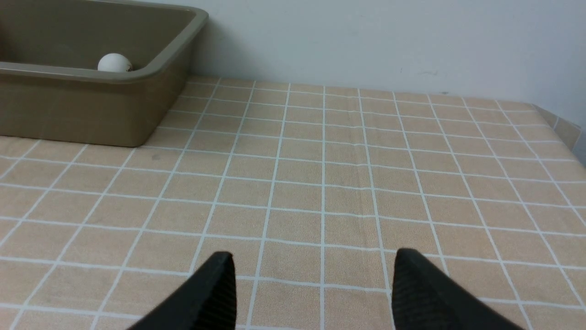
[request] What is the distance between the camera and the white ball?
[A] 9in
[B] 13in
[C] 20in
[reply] [C]
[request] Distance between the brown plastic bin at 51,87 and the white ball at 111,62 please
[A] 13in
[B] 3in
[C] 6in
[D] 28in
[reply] [C]
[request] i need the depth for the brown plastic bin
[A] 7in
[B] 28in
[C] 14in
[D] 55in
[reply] [C]
